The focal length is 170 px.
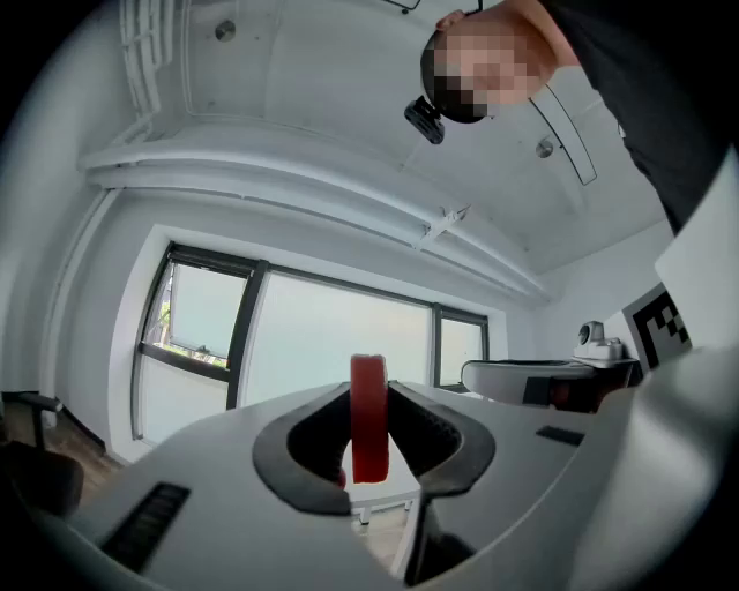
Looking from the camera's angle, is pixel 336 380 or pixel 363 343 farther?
pixel 363 343

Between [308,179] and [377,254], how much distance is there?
0.690 m

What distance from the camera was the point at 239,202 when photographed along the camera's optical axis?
93.6 cm

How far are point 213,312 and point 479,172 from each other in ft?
9.191

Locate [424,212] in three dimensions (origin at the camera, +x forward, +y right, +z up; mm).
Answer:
(909, 307, 476)

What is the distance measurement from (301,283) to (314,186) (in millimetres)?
772

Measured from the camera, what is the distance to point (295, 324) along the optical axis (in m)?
1.281

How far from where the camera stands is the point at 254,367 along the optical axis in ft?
3.582

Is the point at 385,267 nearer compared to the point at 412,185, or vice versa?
the point at 385,267

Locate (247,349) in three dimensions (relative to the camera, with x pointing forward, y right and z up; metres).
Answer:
(1.062, -0.865, -0.372)

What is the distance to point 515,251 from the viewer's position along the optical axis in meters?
2.034

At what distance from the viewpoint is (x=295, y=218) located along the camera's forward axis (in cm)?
109.5

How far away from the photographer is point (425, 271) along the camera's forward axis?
4.699 ft

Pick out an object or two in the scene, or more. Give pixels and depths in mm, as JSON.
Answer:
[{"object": "white pipe", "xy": [301, 186], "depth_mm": 835}]

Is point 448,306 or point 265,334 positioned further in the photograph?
point 448,306

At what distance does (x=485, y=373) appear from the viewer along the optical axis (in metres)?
0.121

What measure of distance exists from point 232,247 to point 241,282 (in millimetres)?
296

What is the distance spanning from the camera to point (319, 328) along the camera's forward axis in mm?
1344
